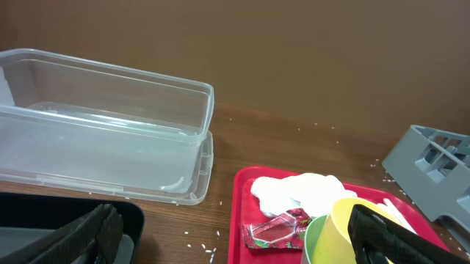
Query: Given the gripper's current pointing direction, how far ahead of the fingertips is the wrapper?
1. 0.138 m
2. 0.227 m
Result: 1
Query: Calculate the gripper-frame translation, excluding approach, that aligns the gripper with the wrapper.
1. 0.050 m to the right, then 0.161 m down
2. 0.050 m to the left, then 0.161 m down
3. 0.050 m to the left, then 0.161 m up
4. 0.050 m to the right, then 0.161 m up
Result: 1
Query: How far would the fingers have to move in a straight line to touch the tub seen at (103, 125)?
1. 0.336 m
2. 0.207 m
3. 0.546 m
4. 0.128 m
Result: 2
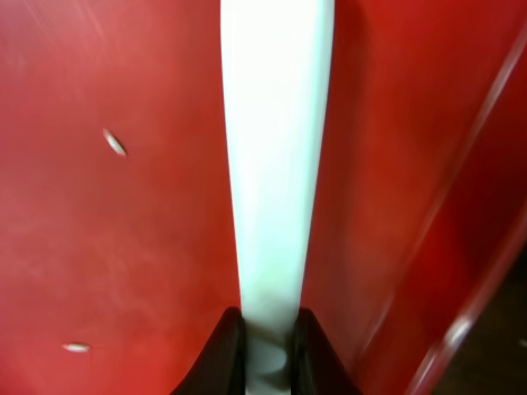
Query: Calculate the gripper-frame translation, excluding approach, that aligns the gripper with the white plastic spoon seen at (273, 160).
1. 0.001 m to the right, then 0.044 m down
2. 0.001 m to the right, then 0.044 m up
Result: 2
